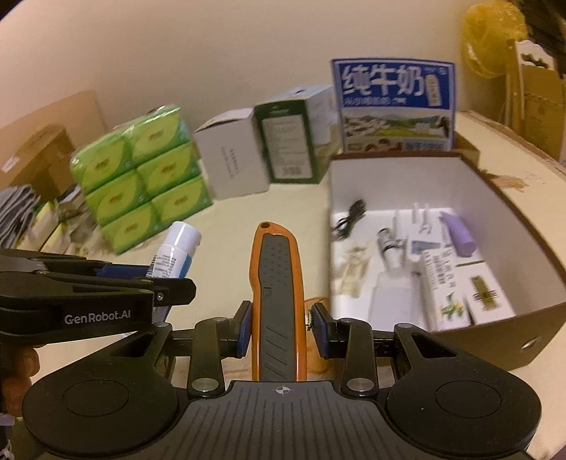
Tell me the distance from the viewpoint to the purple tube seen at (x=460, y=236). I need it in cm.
That's 34 cm.

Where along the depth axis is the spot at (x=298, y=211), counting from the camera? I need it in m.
About 0.52 m from the camera.

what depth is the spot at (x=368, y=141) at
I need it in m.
Depth: 0.45 m.

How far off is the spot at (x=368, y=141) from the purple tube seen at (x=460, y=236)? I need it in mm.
roughly 237 mm

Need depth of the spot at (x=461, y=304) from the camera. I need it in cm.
Depth: 24 cm.

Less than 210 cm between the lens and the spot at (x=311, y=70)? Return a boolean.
True

